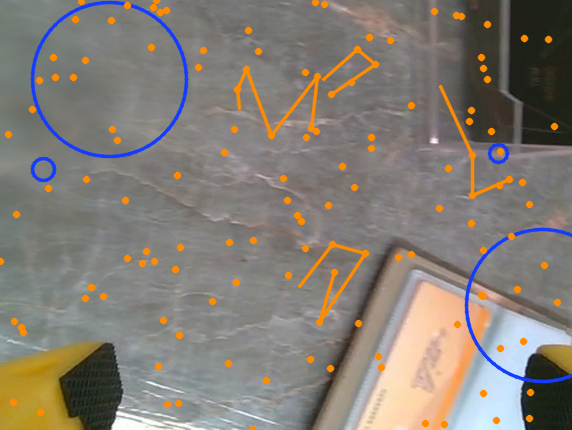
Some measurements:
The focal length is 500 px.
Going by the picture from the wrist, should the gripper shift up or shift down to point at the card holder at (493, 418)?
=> down
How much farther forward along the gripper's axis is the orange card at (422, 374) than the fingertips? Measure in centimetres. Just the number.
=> 11.7
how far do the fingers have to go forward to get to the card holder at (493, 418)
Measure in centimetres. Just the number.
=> 12.7
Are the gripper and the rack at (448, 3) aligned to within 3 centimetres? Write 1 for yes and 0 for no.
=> 0
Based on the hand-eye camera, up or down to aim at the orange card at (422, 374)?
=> down
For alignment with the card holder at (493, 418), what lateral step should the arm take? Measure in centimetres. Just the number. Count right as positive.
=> 9.7
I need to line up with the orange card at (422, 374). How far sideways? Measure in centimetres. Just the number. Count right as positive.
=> 5.1
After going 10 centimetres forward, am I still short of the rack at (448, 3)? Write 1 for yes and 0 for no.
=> 1
